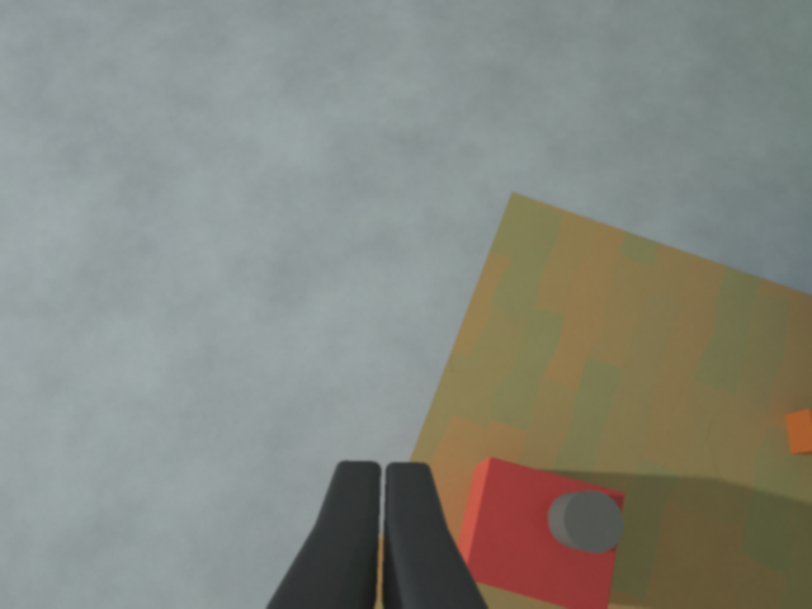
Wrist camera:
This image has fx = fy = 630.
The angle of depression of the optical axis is 72 deg.
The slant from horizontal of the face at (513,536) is 0 deg.
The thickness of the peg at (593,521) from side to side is 1.0 inches.
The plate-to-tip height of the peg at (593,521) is 1.3 inches.
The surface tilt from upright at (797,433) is 0 deg.
